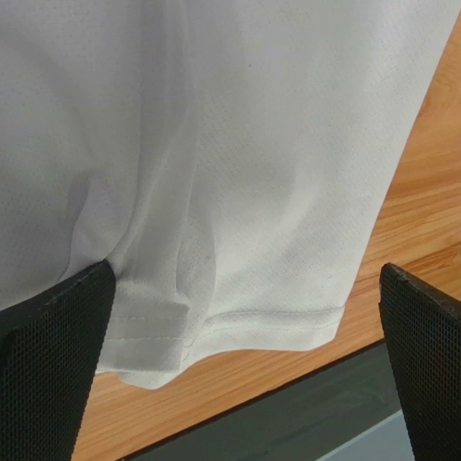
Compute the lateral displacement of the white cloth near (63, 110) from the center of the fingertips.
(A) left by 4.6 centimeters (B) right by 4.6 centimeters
A
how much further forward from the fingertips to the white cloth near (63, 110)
1.4 centimeters.
